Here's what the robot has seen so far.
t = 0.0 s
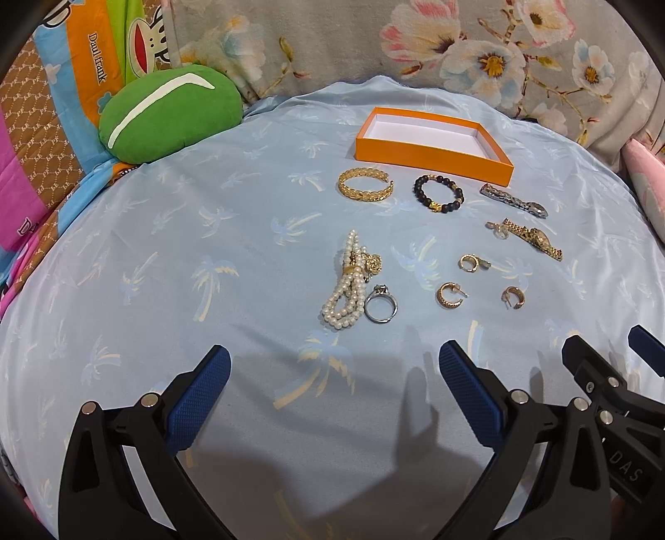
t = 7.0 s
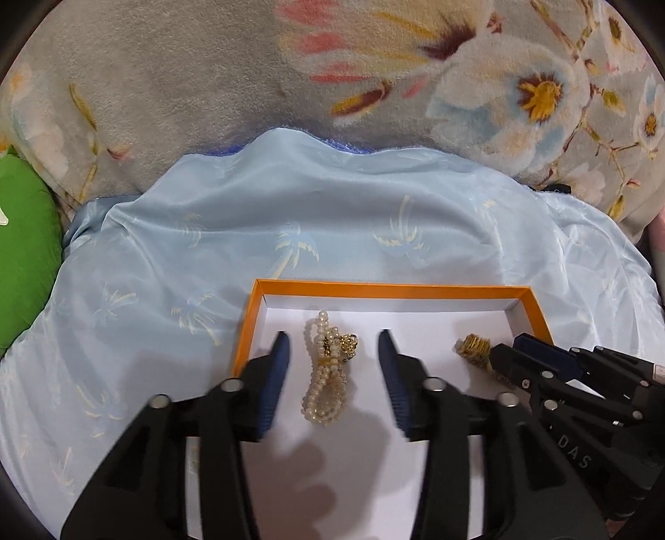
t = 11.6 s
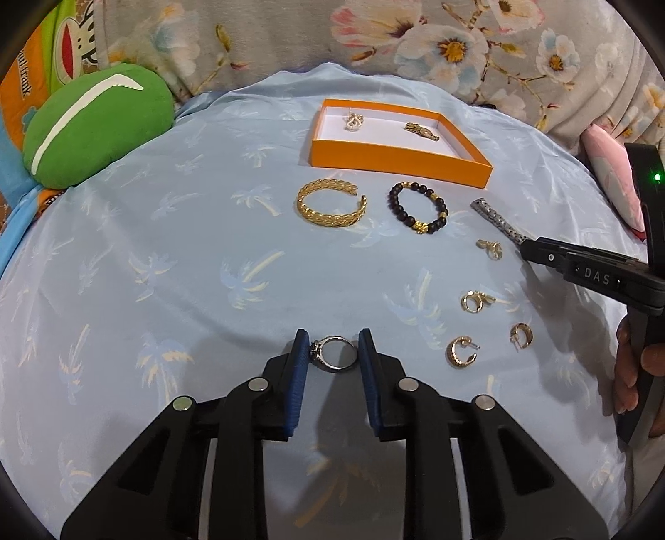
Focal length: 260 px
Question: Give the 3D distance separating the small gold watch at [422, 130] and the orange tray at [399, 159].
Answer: ~16 cm

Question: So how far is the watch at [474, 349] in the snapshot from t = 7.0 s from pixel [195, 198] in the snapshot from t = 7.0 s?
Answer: ~24 cm

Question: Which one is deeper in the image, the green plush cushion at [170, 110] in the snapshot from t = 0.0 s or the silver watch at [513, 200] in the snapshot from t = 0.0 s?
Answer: The green plush cushion

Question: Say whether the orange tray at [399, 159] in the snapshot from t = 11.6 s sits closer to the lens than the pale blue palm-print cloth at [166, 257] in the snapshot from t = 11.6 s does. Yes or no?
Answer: No

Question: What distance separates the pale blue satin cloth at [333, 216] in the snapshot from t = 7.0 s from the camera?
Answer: ~19 cm

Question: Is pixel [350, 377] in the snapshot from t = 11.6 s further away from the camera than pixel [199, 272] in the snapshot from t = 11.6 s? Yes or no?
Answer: No

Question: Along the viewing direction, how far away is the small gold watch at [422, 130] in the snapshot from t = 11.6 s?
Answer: ~34 cm

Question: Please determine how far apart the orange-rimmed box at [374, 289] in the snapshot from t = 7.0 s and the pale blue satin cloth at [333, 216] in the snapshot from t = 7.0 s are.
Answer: ~6 cm

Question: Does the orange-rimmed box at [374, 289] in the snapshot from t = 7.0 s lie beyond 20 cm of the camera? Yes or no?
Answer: No

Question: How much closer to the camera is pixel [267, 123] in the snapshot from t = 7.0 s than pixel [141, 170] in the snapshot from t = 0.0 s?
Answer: 15 cm

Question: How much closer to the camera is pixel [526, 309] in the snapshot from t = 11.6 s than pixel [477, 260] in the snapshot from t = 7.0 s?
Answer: 3 cm

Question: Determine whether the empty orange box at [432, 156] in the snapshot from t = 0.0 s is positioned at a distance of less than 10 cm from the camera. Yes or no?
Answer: No

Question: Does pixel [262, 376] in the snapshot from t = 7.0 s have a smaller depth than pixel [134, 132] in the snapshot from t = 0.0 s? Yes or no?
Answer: Yes

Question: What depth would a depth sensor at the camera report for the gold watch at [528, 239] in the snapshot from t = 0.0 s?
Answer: ~19 cm

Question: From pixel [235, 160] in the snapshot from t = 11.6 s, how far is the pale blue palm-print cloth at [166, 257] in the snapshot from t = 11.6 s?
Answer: ~15 cm

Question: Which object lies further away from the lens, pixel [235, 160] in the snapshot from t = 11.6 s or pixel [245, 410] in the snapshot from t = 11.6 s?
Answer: Pixel [235, 160] in the snapshot from t = 11.6 s

